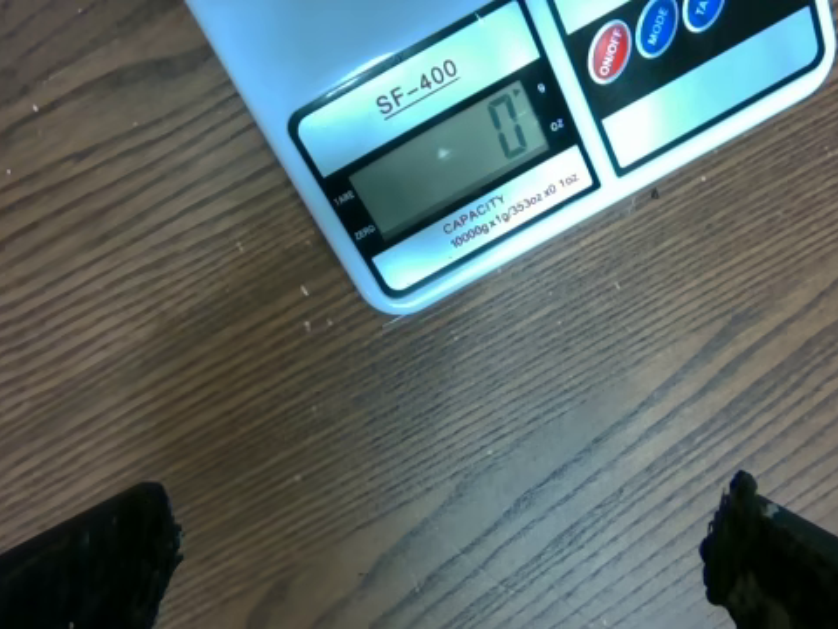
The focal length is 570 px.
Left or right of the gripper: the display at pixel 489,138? right
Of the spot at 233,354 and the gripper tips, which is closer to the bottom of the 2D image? the gripper tips
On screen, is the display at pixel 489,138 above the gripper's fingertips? yes
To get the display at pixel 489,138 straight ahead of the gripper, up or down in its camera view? up
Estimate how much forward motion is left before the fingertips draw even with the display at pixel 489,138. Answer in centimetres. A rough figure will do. approx. 8 cm
